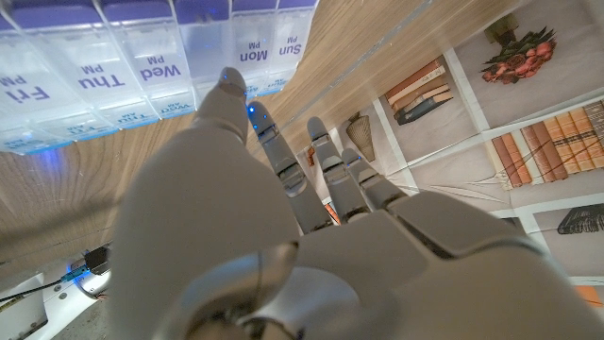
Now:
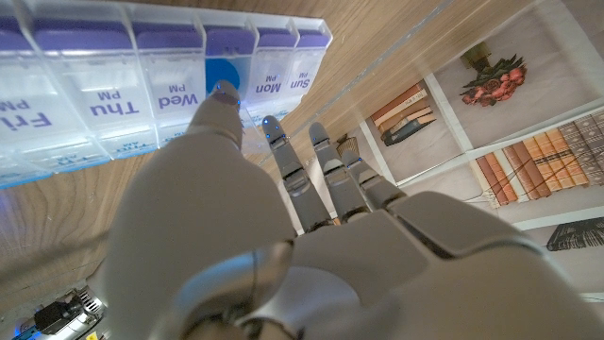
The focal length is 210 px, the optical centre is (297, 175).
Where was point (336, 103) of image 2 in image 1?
[351, 75]
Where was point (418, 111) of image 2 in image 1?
[435, 89]
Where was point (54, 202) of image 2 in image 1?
[85, 157]
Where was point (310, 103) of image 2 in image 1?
[325, 73]
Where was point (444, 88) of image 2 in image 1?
[464, 64]
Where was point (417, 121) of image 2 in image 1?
[433, 99]
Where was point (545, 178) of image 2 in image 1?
[564, 161]
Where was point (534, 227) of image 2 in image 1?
[546, 210]
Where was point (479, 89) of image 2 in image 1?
[502, 65]
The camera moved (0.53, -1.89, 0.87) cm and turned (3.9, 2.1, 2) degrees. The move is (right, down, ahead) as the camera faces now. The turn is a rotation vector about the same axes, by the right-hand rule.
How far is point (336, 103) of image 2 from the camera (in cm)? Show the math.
Match in image 1: (351, 75)
Lens distortion: small, but non-square pixels can throw off triangulation
Depth ≈ 33.6 cm
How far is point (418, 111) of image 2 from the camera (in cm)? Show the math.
Match in image 1: (435, 89)
Lens distortion: small, but non-square pixels can throw off triangulation
Depth ≈ 47.8 cm
